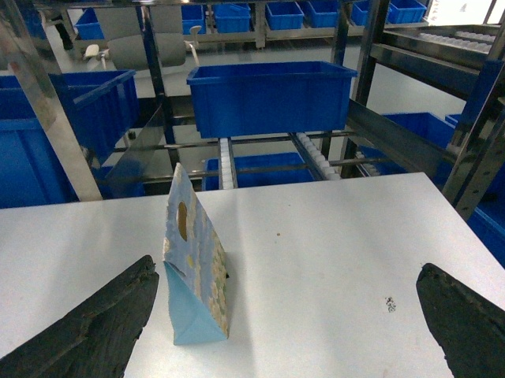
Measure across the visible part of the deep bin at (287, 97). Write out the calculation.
True span ≈ 43.5 cm
Opposite edges: (193, 103), (348, 94)
Span in pixels = sqrt((348 - 193)^2 + (103 - 94)^2) = 155 px
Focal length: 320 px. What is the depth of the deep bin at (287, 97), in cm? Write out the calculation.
Depth = focal length * true span / span in pixels = 320 * 43.5 / 155 = 89.8 cm
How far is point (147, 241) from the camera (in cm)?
45.2
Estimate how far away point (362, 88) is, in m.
1.111
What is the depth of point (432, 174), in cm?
68.3
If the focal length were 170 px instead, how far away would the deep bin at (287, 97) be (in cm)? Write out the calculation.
Depth = focal length * true span / span in pixels = 170 * 43.5 / 155 = 47.7 cm
